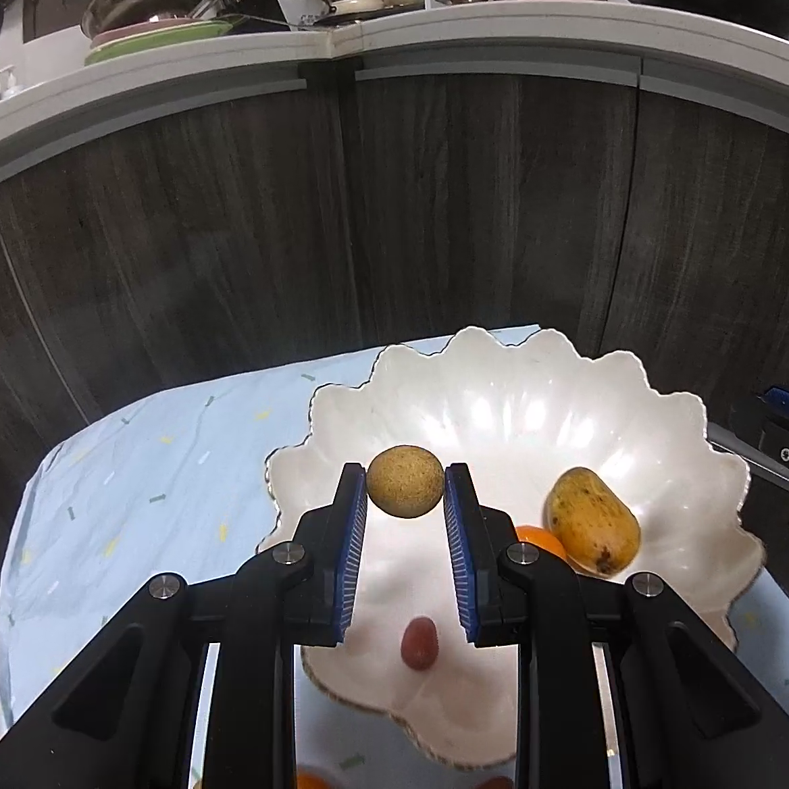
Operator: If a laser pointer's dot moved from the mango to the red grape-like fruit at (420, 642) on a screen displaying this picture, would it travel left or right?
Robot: Left.
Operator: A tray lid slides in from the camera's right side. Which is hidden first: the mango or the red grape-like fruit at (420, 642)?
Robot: The mango.
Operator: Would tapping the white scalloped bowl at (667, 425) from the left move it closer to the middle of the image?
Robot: No.
